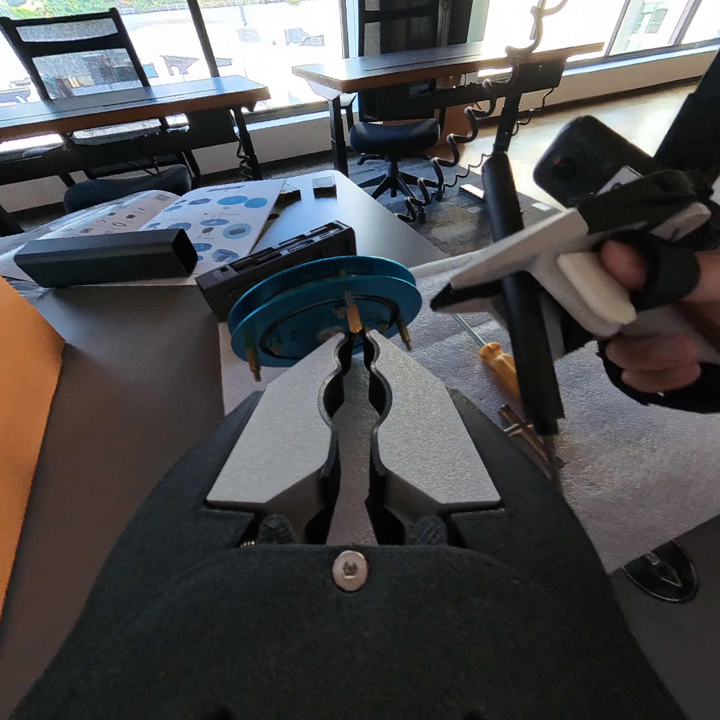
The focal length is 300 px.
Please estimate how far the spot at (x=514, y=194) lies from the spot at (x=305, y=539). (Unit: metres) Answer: Approximately 0.220 m.
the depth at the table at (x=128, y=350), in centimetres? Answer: Its depth is about 28.3 cm.
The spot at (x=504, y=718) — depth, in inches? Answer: Close to 1.4 in.
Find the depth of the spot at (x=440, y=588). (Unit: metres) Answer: Its depth is about 0.048 m.
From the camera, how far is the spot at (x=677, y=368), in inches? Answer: 6.0 in or so.
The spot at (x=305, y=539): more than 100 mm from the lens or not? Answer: yes
